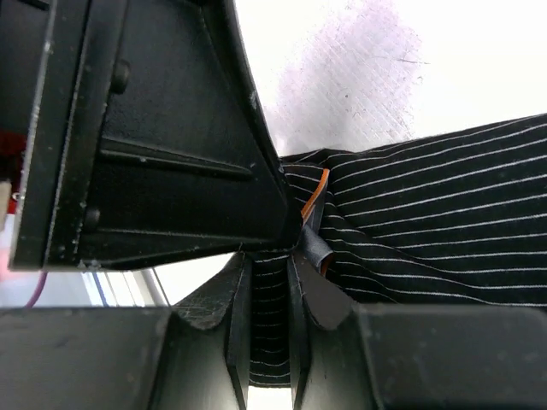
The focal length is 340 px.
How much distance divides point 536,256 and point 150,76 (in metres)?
0.115

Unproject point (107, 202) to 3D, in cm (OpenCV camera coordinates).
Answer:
(-3.7, 0.0, 7.5)

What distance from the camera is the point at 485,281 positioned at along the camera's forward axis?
0.104 m

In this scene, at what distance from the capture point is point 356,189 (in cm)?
13.1

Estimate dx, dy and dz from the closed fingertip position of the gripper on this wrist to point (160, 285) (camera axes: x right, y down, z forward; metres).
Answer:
(-0.079, 0.042, 0.098)

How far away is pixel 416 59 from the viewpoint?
121 millimetres

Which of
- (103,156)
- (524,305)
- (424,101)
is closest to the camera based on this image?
(103,156)

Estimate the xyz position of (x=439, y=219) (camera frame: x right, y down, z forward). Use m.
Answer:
(0.056, 0.005, 0.112)

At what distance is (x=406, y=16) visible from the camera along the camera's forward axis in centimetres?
12.2

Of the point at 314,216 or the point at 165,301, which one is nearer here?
the point at 314,216

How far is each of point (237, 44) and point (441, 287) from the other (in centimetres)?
9.5

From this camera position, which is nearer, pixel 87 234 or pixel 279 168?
pixel 87 234

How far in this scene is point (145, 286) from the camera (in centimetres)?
26.2

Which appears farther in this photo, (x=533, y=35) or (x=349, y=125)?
(x=349, y=125)

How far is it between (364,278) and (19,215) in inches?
4.09

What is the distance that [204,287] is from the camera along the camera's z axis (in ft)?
0.301

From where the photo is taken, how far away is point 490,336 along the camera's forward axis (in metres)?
0.032

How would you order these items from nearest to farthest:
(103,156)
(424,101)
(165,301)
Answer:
(103,156), (424,101), (165,301)

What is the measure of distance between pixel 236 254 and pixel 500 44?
0.362ft

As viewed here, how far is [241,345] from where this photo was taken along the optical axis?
84 mm

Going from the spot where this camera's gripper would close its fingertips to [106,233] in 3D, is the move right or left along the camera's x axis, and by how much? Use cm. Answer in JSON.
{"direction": "left", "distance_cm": 3.5}

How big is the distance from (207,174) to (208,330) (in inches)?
2.08

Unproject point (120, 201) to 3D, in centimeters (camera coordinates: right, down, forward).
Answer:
(-3.5, -0.1, 7.7)

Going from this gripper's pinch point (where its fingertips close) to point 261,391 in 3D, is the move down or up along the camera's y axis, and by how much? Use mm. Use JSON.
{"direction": "down", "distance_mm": 83}

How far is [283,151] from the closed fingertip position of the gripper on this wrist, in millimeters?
48

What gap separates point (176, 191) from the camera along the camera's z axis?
0.087m

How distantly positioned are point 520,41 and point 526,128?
0.027 metres
